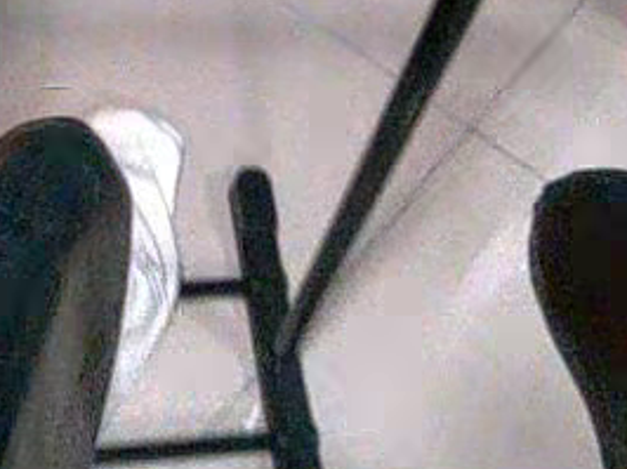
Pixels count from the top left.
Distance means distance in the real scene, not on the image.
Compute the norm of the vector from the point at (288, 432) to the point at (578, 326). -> The direct distance between the point at (288, 432) and the point at (578, 326) works out to 27.3 inches.
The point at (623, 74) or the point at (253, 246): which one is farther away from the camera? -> In this photo, of the point at (623, 74) and the point at (253, 246), the more distant one is the point at (623, 74).
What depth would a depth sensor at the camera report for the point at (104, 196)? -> Looking through the camera, the point at (104, 196) is about 3.5 inches away.
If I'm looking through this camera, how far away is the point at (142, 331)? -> The distance between the lens and the point at (142, 331) is 30.8 inches.
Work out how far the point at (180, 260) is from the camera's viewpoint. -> The scene depth at the point at (180, 260) is 33.1 inches.
